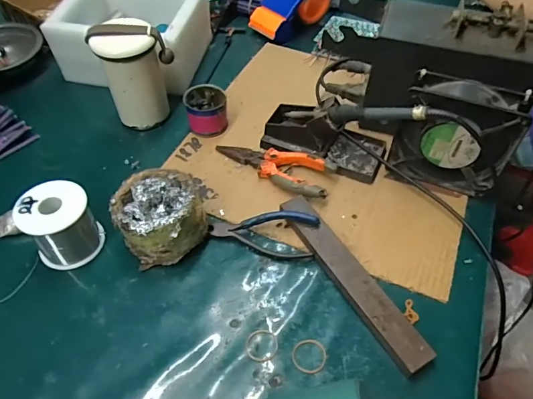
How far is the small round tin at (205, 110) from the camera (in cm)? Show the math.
Edge pixels: (205, 83), (205, 136)
Physical span across the line of sight ≈ 7.1 cm
Span in pixels = 136 − 83 = 53 px
Focal length ≈ 410 px
Depth = focal length × physical span / span in pixels = 410 × 7.1 / 53 = 54.9 cm
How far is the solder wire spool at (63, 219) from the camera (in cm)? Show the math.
Edge pixels: (38, 184), (79, 267)
Physical span across the line of sight ≈ 9.5 cm
Span in pixels = √((79 − 38)² + (267 − 184)²) = 93 px
Depth = focal length × physical span / span in pixels = 410 × 9.5 / 93 = 41.9 cm
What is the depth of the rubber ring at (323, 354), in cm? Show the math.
Edge pixels: (291, 356), (327, 356)
Physical span across the line of sight ≈ 3.2 cm
Span in pixels = 327 − 291 = 36 px
Depth = focal length × physical span / span in pixels = 410 × 3.2 / 36 = 36.4 cm
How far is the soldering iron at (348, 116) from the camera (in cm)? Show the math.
Edge pixels: (286, 117), (428, 108)
Physical span across the line of sight ≈ 16.4 cm
Span in pixels = √((428 − 286)² + (117 − 108)²) = 142 px
Depth = focal length × physical span / span in pixels = 410 × 16.4 / 142 = 47.4 cm
